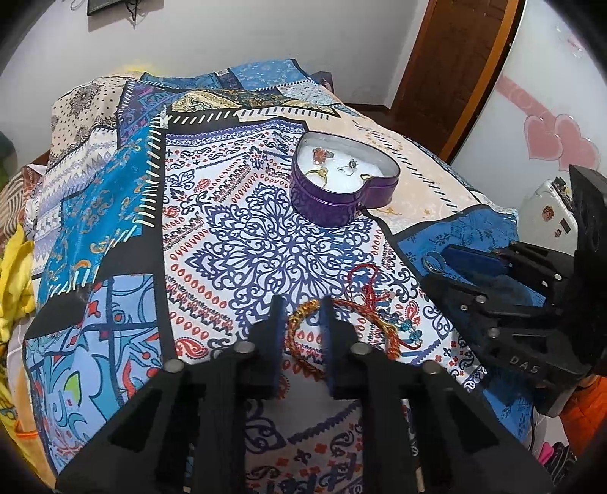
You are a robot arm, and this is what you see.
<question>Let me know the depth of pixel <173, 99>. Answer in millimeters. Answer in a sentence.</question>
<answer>It's about 289mm away.</answer>
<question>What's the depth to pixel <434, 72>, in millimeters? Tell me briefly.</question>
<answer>About 1259mm from the camera.</answer>
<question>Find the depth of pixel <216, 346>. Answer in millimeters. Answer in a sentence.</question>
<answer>The camera is 94mm from pixel <216, 346>.</answer>
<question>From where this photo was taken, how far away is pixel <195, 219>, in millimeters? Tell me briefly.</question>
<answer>159mm from the camera.</answer>
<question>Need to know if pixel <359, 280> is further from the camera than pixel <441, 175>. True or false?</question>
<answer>false</answer>
